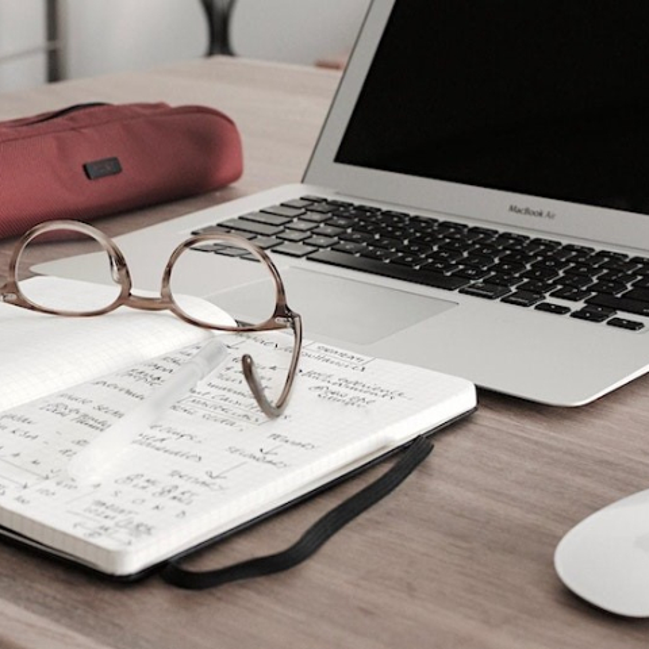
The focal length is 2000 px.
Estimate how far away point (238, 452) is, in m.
0.767
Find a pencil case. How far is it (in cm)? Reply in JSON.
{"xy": [35, 171], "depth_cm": 109.9}
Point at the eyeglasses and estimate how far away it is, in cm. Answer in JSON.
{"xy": [134, 302], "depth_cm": 89.6}
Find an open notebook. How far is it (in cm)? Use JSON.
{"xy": [64, 402], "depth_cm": 81.4}
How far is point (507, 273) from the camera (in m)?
0.987
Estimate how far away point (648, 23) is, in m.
1.067
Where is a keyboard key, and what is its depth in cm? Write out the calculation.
Pixel: (388, 269)
Opposite edges: (307, 256), (464, 285)
Size in the image = sqrt((464 - 307)^2 + (285 - 256)^2) = 160 px
Actual size: about 8.0 cm
Distance = focal length * actual size / size in the image = 2000 * 8.0 / 160 = 100.0 cm
